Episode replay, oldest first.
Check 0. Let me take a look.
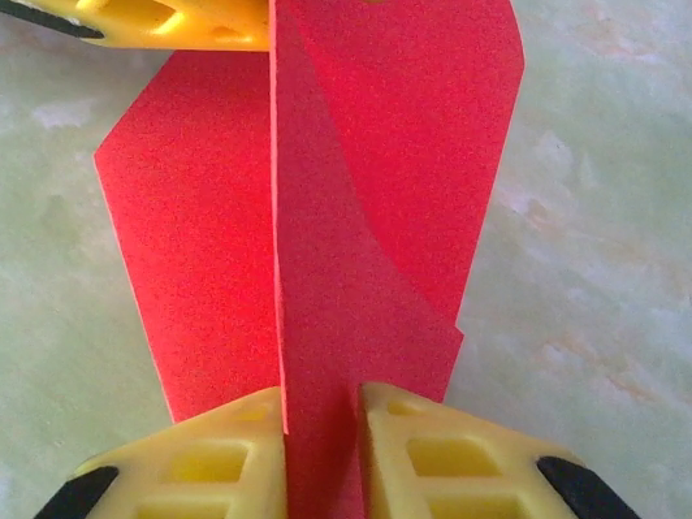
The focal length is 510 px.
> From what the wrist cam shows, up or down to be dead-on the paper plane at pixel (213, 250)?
up
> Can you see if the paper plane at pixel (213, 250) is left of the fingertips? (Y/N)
Y
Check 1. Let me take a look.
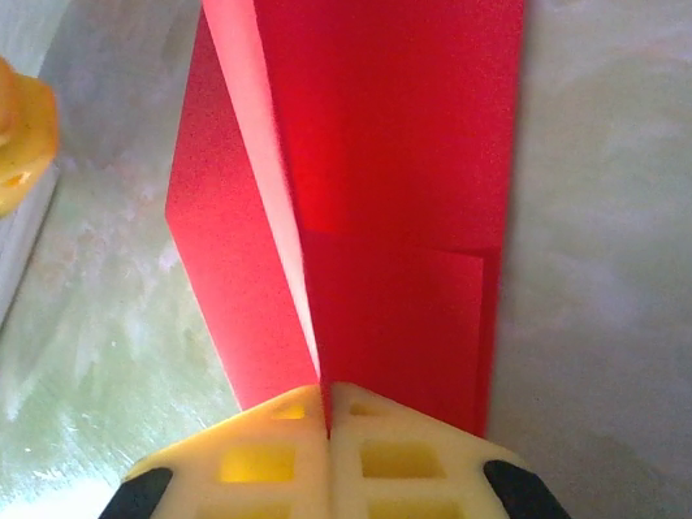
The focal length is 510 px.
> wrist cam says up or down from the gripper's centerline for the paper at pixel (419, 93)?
up
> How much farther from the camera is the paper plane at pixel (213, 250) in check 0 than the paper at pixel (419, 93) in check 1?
23 millimetres
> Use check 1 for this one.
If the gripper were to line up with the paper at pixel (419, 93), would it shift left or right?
right
